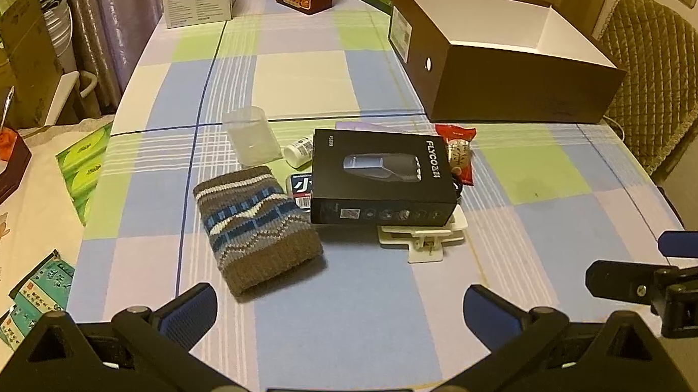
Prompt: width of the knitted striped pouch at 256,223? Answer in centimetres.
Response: 8.7 centimetres

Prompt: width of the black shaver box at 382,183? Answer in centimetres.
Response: 8.8 centimetres

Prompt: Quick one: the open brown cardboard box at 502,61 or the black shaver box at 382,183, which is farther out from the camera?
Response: the open brown cardboard box

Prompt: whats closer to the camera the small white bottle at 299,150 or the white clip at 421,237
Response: the white clip

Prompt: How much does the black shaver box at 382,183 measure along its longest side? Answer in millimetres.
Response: 127 millimetres

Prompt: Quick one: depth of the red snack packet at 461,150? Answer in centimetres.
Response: 42.6 centimetres

